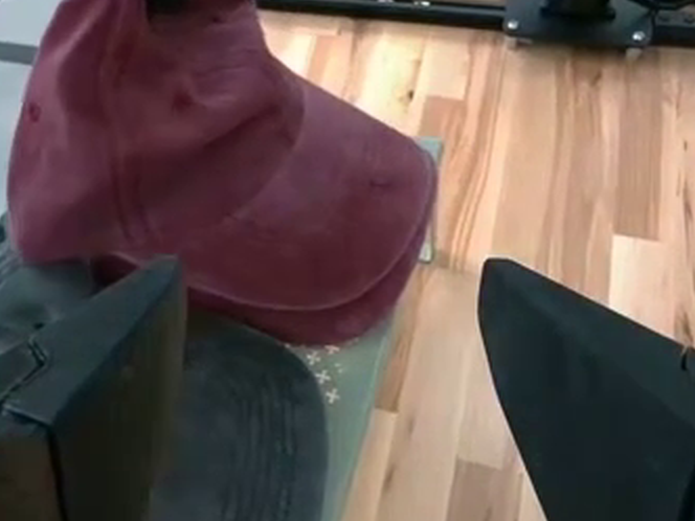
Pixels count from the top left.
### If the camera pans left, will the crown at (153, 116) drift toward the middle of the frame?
yes

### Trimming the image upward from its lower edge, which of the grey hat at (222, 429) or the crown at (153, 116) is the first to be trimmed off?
the grey hat

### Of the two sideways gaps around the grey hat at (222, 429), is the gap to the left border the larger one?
no

